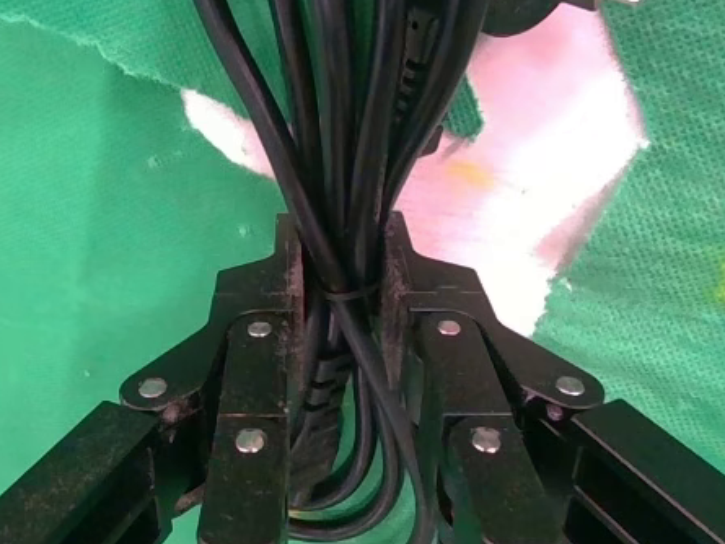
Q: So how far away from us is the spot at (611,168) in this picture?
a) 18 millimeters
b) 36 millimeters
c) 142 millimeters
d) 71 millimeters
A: c
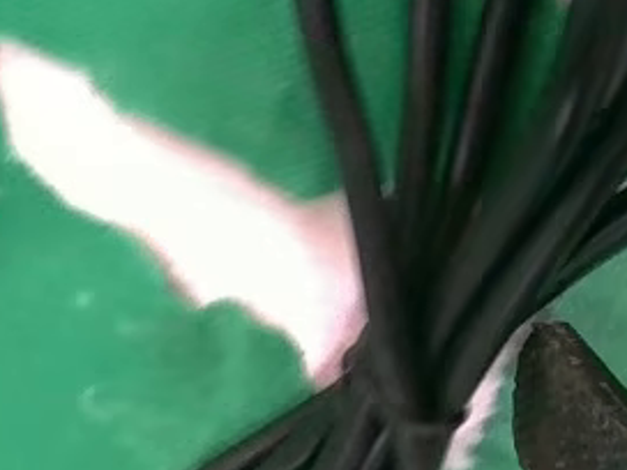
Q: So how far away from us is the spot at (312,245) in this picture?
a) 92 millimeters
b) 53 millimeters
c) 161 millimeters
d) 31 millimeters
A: c
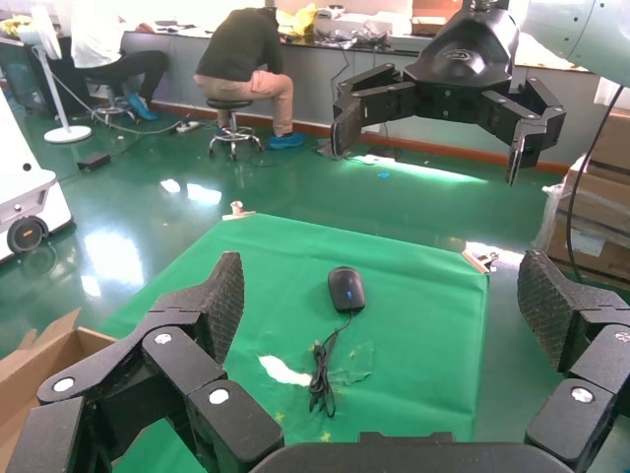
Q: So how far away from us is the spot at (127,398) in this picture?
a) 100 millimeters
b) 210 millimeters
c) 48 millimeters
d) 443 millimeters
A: a
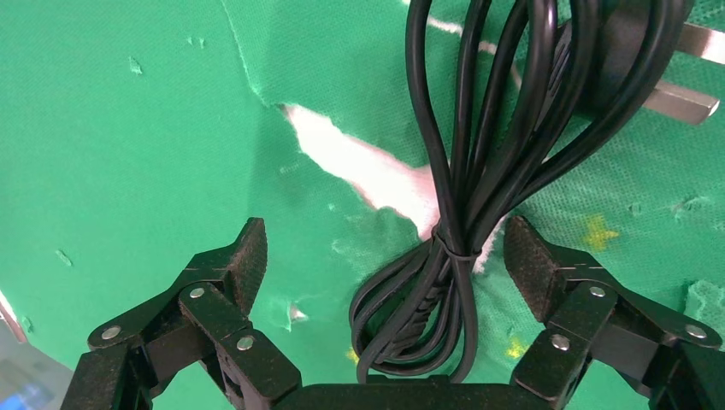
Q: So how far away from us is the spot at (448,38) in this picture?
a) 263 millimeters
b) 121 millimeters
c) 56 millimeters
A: b
